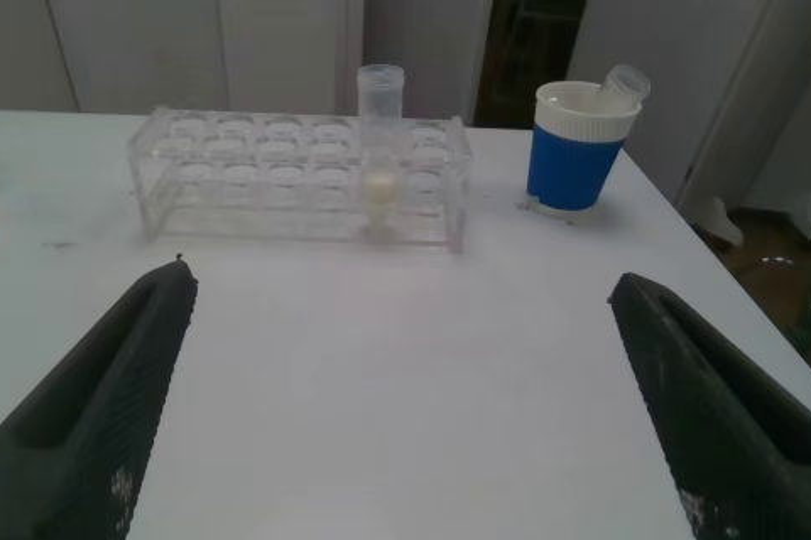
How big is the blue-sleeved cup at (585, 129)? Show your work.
Physical size ≈ 10.2 cm
Edges: (578, 210), (590, 82)
Apparent size = √((590 − 578)² + (210 − 82)²) = 129 px
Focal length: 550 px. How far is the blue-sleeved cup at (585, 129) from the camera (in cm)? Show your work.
Depth = focal length × physical size ÷ apparent size = 550 × 10.2 ÷ 129 = 43.5 cm
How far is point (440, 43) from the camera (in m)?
1.15
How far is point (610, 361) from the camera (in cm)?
32.9
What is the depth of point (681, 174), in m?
1.51
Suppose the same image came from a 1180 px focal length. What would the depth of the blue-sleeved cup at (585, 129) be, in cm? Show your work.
Depth = focal length × physical size ÷ apparent size = 1180 × 10.2 ÷ 129 = 93.3 cm
